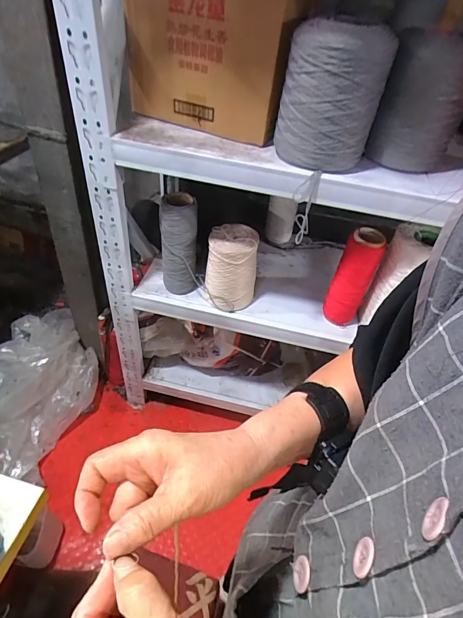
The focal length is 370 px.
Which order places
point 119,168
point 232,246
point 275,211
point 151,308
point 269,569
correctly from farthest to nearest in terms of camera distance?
point 275,211, point 151,308, point 232,246, point 119,168, point 269,569

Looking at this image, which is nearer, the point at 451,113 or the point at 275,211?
the point at 451,113

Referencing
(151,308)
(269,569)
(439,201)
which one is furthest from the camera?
(151,308)

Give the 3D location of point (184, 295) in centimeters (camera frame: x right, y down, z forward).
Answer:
(-13.8, -3.9, 110.8)

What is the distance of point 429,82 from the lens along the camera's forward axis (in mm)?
687

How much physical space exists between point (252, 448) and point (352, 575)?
0.334ft

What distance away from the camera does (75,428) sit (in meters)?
1.378

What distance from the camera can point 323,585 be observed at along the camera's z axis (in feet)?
0.860

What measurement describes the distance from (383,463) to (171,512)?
0.146 meters

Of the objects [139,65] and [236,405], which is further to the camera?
[236,405]

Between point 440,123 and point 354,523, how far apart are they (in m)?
0.765

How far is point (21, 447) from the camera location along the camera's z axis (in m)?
1.269

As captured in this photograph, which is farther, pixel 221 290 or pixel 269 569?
pixel 221 290

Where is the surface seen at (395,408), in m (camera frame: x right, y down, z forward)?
(0.112, 0.068, 0.256)

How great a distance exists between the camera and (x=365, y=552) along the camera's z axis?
240 mm

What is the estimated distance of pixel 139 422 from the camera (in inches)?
57.89

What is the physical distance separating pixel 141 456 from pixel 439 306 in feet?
0.777

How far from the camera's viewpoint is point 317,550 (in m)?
0.284

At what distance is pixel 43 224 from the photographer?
1.731 metres

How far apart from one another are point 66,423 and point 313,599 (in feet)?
4.197

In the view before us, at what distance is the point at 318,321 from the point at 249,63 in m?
0.671

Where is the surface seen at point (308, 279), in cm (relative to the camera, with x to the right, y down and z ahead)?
(25.2, -9.8, 122.4)

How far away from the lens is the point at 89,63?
0.665 metres
